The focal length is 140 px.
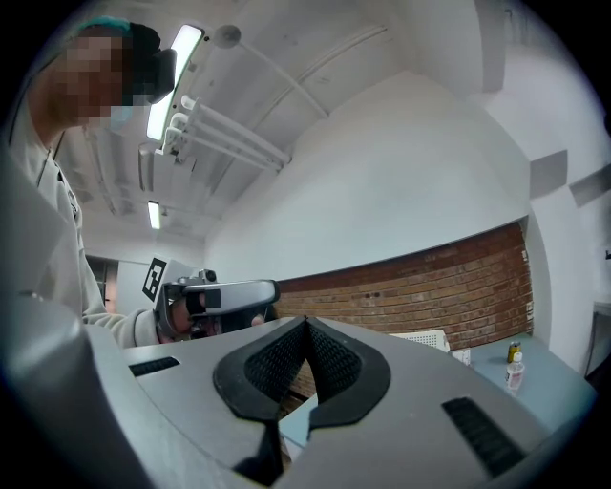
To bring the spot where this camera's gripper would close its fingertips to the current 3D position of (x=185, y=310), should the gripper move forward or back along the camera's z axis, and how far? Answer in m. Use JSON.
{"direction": "forward", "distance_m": 0.020}

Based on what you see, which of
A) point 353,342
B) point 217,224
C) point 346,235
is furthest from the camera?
point 217,224

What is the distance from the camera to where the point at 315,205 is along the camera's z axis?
4.151ft

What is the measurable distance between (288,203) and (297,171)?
1.299ft

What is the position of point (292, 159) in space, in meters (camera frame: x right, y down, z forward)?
(-0.157, -1.079, 1.606)

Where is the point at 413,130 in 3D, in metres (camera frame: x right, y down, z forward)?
(0.801, -0.861, 0.738)

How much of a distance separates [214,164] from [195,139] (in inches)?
30.24

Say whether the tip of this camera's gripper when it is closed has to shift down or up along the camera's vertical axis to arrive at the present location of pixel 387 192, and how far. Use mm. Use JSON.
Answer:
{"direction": "up", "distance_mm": 420}

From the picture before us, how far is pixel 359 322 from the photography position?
0.997 meters

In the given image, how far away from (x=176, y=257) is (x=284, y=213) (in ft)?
12.346

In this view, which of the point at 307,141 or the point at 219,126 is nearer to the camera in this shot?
the point at 219,126

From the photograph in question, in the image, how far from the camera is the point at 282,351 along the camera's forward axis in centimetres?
8.0

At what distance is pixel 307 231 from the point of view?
127.9 cm

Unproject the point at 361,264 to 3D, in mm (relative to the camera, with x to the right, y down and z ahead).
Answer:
(375, 116, 926)

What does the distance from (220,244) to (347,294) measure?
9.399 ft

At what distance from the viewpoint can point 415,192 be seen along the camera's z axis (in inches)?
29.11

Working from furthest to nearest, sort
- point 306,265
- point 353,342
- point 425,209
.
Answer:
point 306,265 > point 425,209 > point 353,342

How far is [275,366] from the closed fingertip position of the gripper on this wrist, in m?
0.041

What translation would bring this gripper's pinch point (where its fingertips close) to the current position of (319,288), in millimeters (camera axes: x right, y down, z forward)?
(134, 332, 1178)

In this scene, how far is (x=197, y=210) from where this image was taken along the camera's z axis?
2.703 metres

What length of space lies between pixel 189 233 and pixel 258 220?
121.85 inches

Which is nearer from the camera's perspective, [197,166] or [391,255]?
[391,255]

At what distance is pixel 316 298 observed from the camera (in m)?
1.290

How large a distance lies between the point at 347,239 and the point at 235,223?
2158mm

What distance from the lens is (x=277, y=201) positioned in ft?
5.467

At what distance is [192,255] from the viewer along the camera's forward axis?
138.75 inches

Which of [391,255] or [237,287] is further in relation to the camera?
[391,255]
